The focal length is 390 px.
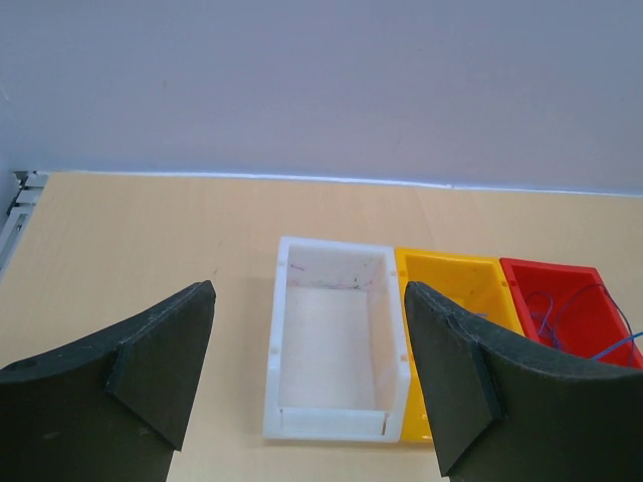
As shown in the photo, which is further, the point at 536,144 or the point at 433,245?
the point at 536,144

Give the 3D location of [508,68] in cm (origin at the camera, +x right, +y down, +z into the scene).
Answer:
(22.3, -21.5, 47.1)

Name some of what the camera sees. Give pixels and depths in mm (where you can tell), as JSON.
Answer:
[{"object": "red bin", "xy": [563, 312], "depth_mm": 467}, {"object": "yellow bin", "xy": [457, 295]}]

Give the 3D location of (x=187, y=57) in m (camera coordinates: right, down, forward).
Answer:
(-0.147, -0.203, 0.419)

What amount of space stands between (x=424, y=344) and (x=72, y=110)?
499 mm

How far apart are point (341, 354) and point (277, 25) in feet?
1.141

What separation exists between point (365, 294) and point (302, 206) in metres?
0.156

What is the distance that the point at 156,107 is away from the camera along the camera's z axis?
0.463 m

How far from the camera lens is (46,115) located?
453 mm

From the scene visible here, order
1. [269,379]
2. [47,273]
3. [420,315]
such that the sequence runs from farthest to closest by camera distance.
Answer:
[47,273] > [269,379] > [420,315]

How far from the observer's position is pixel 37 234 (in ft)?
1.466

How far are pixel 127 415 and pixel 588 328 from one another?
0.489 meters

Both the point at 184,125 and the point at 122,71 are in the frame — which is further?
the point at 184,125

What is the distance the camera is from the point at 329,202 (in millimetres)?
551

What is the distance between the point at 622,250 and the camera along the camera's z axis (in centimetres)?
58.8

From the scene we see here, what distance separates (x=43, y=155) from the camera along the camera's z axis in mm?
496

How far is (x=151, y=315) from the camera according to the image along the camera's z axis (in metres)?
0.107

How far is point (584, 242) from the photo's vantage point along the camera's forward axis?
1.921 feet
